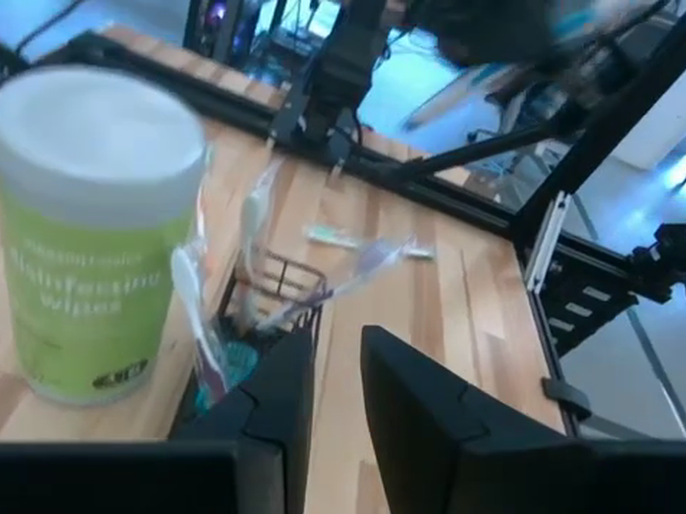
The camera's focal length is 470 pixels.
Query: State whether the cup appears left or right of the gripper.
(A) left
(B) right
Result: A
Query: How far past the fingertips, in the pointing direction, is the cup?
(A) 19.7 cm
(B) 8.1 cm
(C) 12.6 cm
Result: C
